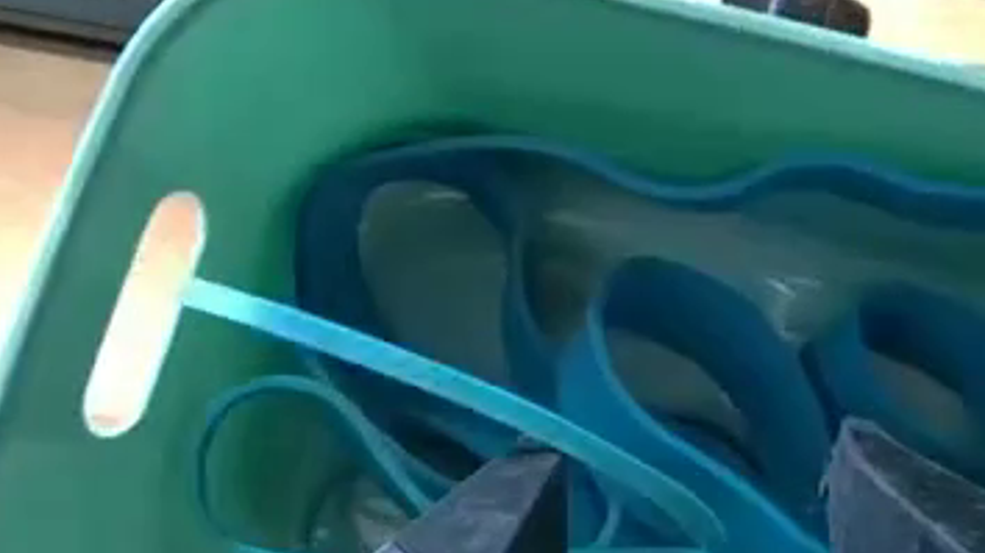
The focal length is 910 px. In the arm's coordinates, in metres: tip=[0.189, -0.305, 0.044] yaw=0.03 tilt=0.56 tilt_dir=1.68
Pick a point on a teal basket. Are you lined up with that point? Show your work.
Teal basket: at (343, 43)
Going straight down, the gripper lands at: (706, 468)
Gap right in the image ~ -0.050 m
Gap up in the image ~ 0.058 m
Image right, in the arm's axes = (cos(yaw), sin(yaw)) = (cos(0.03), sin(0.03)) = (1.000, 0.030)
Image up, in the arm's axes = (-sin(yaw), cos(yaw)) = (-0.030, 1.000)
Move = gap right * image right + gap up * image up = -0.050 * (1.000, 0.030) + 0.058 * (-0.030, 1.000) = (-0.052, 0.057) m
Target = tip + move = (0.189, -0.305) + (-0.052, 0.057) = (0.137, -0.248) m
Length of the move = sqrt((-0.052)**2 + 0.057**2) = 0.077 m
Lined up (within 0.02 m)? 0.077 >= 0.02, so no
